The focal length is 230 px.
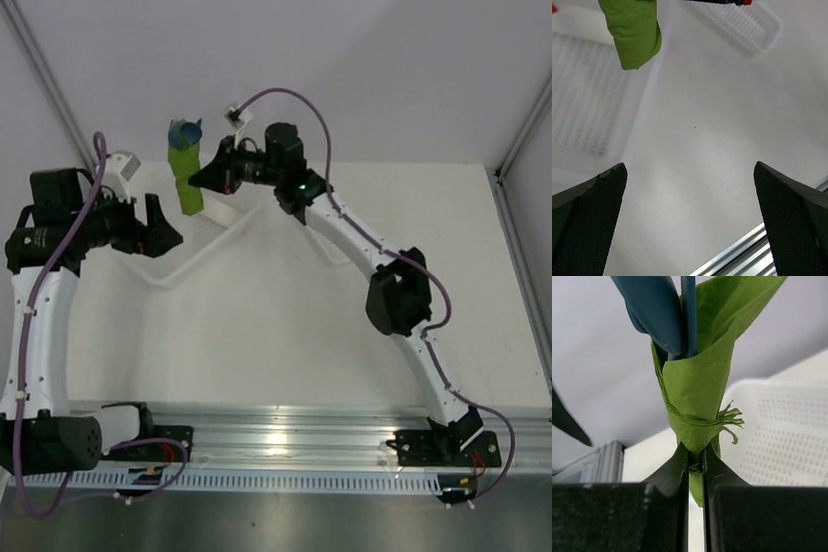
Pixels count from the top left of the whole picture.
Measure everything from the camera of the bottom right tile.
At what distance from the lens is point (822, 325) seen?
0.548 metres

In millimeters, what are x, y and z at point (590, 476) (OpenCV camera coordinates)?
(-297, 186, 687)

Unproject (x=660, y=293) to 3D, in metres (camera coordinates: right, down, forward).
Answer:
(-0.010, -0.040, 0.075)

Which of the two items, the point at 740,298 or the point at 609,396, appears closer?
the point at 740,298

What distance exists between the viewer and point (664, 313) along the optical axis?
0.263ft

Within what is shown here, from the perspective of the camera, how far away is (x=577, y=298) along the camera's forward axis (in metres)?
0.436

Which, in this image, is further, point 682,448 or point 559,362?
point 559,362

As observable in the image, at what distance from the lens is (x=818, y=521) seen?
0.031m

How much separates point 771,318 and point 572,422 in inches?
18.92

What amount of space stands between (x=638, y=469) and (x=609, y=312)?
1.249 ft

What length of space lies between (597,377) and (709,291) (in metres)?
0.531

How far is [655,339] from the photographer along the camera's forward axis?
8.7cm

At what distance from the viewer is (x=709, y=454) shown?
4.43 inches

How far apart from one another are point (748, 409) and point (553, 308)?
43.2 cm

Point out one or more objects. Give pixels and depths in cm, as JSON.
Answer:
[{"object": "dark blue utensils", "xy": [660, 307], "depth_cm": 7.8}, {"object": "paper napkin", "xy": [697, 386], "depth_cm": 10.2}]

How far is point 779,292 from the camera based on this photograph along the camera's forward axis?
1.570 ft

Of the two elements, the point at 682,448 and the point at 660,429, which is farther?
the point at 660,429

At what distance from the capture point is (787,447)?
430 mm
